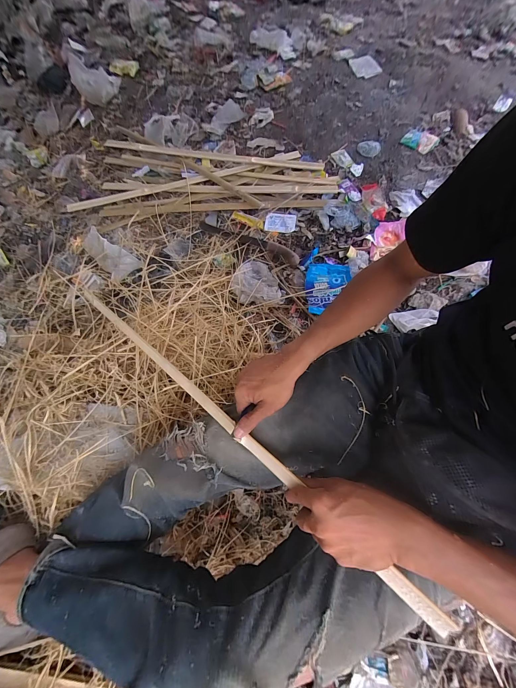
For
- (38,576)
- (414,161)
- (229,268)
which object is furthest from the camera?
(414,161)

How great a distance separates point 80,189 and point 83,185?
0.02 meters

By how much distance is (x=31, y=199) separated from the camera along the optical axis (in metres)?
1.04

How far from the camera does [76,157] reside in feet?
3.52

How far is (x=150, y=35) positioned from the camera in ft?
4.14

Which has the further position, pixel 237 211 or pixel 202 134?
pixel 202 134

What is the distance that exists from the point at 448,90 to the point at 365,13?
0.82 metres

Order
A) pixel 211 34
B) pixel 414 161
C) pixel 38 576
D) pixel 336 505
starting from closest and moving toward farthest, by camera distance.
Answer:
pixel 336 505
pixel 38 576
pixel 414 161
pixel 211 34

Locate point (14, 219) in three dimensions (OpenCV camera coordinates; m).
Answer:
(-0.938, -0.481, 1.004)

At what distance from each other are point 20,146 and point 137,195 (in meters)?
0.72

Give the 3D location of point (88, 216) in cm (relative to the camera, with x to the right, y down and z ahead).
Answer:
(-62.6, -47.1, 95.9)

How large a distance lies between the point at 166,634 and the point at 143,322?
21.74 inches

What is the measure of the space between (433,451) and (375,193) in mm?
922

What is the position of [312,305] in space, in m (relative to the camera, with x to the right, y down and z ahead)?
(0.165, -0.116, 0.783)

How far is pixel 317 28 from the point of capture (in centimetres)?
134.3

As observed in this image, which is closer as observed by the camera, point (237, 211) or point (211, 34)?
point (237, 211)

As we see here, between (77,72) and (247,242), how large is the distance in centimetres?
114.4

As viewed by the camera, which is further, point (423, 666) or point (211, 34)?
point (211, 34)

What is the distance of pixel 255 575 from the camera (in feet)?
1.24

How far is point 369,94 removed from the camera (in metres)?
1.11

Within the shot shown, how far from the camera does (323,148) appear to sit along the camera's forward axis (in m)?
1.01

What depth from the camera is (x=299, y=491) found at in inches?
13.45

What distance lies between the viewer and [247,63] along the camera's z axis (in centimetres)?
121.3
